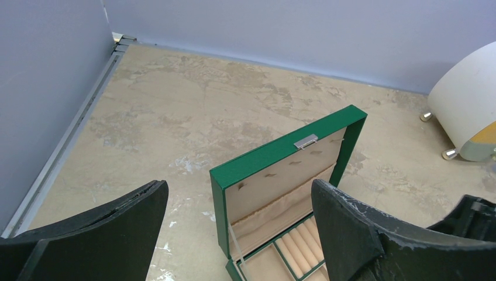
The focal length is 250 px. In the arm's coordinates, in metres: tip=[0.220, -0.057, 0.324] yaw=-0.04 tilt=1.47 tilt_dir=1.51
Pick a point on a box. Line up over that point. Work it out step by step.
Box: pixel (267, 234)
Spot straight below the gripper: (213, 274)
Offset right in the picture ≈ 0.076 m
Offset up in the picture ≈ 0.048 m
Picture right, in the arm's axes = (cos(yaw), sin(yaw)) = (cos(-0.04), sin(-0.04)) = (0.999, -0.040)
Picture up, in the arm's axes = (-sin(yaw), cos(yaw)) = (0.040, 0.999)
Move = offset right × picture right + offset up × picture up = 0.076 × (0.999, -0.040) + 0.048 × (0.040, 0.999) = (0.078, 0.045) m
New position = tip + move = (0.220, -0.057) + (0.078, 0.045) = (0.298, -0.012) m
Distance to move = √(0.078² + 0.045²) = 0.090 m
Lined up to begin with (within 0.02 m)? 0.090 ≥ 0.02, so no
